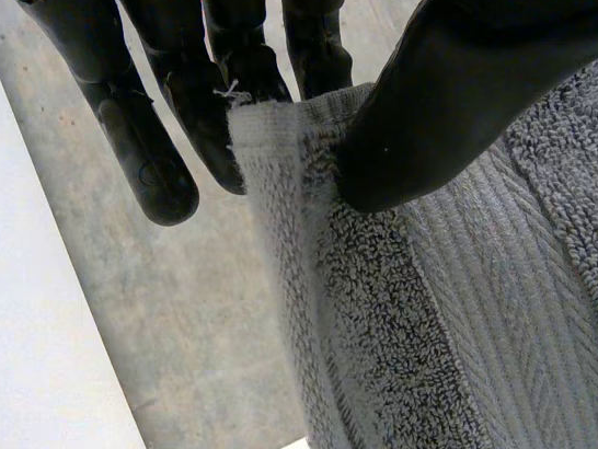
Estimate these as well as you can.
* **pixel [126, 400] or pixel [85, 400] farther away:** pixel [126, 400]
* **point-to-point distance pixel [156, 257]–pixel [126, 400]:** 0.20 m
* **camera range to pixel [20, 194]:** 0.54 m
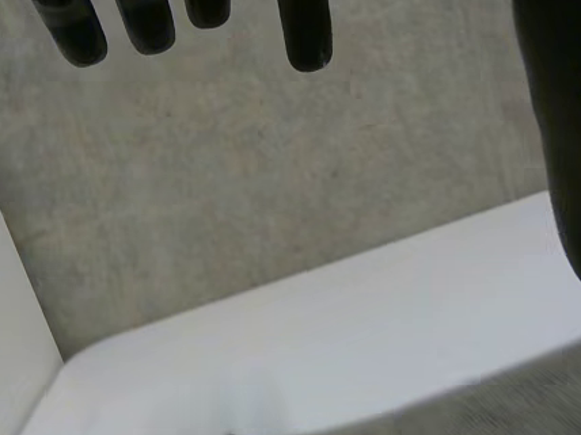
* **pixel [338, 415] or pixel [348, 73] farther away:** pixel [348, 73]
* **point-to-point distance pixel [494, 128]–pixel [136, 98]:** 0.42 m
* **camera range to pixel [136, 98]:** 0.58 m
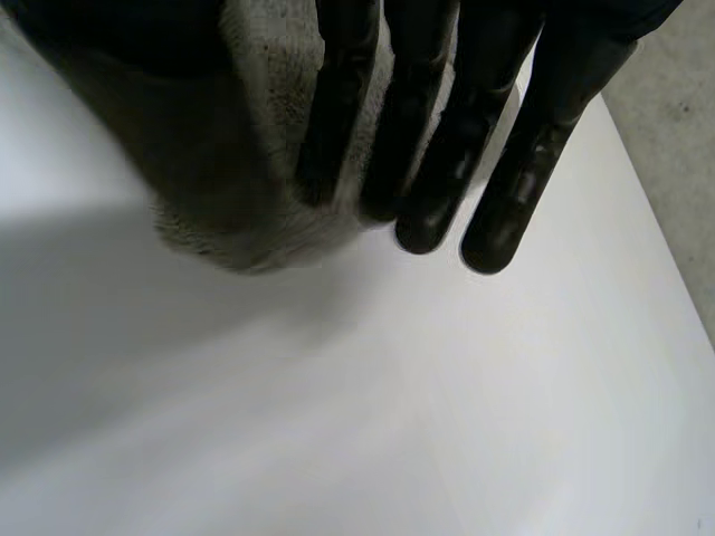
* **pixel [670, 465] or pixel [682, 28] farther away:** pixel [682, 28]
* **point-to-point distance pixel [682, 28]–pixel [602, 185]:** 0.22 m
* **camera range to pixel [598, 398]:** 0.36 m
